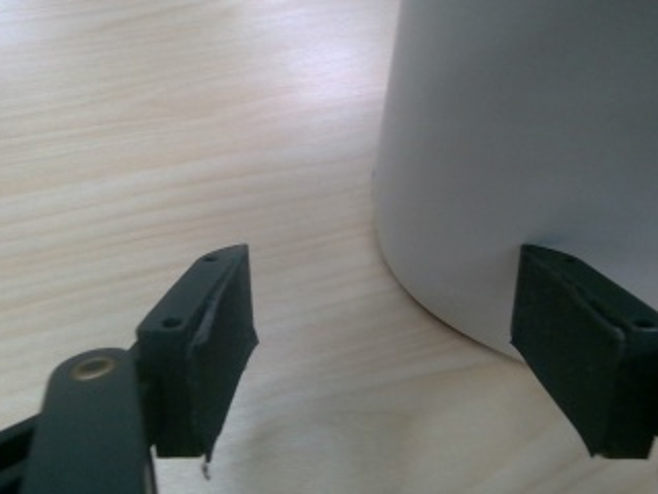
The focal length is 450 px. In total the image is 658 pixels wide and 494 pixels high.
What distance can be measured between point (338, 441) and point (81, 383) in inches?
3.71

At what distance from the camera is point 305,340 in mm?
155

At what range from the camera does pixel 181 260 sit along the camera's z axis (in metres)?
0.168

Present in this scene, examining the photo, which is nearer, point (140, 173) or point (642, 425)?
point (642, 425)

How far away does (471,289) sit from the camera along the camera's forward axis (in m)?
0.131

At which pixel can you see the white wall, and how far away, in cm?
(570, 145), 8.0 cm

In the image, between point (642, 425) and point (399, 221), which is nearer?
point (642, 425)

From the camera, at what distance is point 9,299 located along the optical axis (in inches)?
6.12

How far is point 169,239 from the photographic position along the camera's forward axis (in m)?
0.172

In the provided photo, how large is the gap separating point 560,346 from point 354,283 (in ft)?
0.297

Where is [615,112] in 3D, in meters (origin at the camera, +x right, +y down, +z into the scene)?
(0.048, -0.023, 0.074)

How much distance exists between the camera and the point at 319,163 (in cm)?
19.9

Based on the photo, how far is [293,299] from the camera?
16.2 centimetres

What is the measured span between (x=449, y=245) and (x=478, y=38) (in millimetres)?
57

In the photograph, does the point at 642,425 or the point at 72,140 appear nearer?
the point at 642,425

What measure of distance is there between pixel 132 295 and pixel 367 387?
8.8 cm

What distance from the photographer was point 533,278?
3.64 inches

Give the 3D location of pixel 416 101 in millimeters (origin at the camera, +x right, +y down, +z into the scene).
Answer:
(21, -34, 105)
